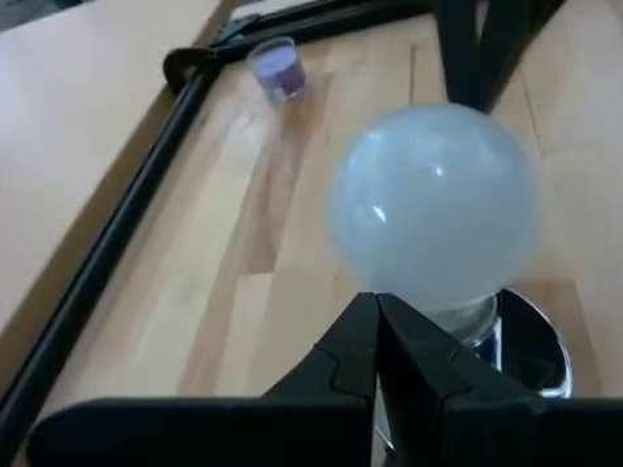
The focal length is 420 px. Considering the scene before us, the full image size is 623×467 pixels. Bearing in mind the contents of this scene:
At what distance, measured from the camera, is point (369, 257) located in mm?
117

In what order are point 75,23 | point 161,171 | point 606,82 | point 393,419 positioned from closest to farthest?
point 393,419
point 606,82
point 161,171
point 75,23

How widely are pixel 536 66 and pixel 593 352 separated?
0.813 feet

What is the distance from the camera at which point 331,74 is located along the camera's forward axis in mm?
436

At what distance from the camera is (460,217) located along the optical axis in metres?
0.109

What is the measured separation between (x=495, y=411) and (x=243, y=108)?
17.55 inches

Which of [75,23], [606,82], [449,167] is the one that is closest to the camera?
[449,167]

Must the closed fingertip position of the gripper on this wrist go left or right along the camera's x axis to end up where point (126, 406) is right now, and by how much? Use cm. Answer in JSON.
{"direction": "left", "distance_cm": 3.2}

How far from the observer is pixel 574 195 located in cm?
24.7

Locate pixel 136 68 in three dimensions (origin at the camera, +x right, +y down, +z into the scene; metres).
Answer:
(-0.252, -0.240, 0.626)

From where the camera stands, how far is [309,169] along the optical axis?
35.0cm

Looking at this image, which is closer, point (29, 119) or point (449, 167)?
point (449, 167)

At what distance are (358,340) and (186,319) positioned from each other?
0.786 ft

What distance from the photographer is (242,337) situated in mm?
266

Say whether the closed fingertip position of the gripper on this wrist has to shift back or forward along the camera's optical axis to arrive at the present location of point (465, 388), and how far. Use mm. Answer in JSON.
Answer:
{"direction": "back", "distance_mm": 50}

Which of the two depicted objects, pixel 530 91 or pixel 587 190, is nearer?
pixel 587 190

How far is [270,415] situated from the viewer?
0.034 meters

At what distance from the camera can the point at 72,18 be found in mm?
971

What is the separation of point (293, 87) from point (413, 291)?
354 mm

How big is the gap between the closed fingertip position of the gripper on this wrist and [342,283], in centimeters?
15.8

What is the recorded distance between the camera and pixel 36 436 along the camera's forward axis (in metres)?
0.036

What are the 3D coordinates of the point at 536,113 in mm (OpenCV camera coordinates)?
(167, -89, 300)

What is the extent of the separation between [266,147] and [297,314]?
7.29 inches

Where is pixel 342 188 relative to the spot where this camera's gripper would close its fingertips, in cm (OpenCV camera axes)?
(-0.8, -3.3, 1.3)

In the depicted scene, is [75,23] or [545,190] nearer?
[545,190]

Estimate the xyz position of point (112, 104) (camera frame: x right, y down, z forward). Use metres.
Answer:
(-0.262, -0.170, 0.571)

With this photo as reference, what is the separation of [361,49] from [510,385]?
0.446m
